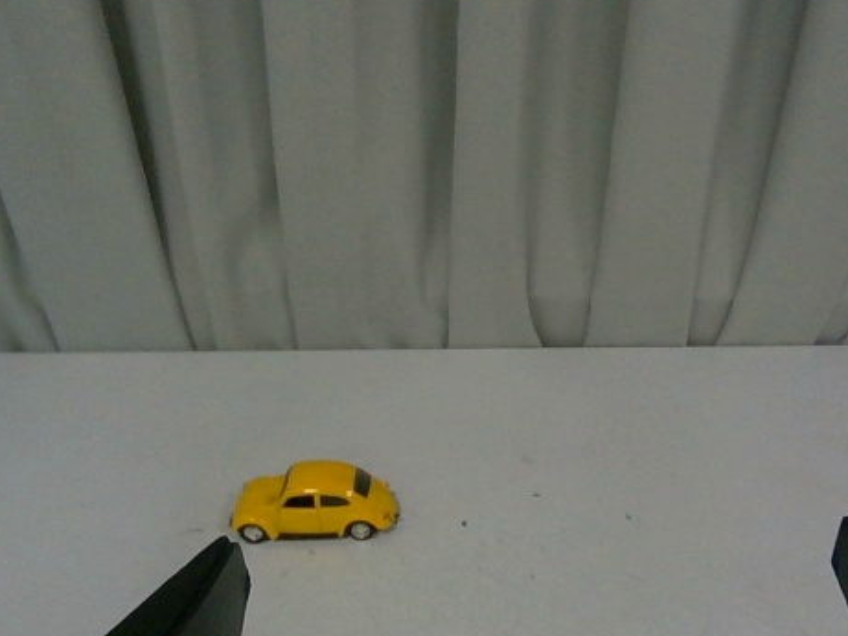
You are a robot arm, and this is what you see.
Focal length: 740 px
**Question:** The toy @ (315,499), left of the hand or right of it?
**Answer:** Left.

**Question:** How far must the end effector move forward until its tips are level with the toy @ (315,499) in cm? Roughly is fine.
**Answer:** 26 cm.

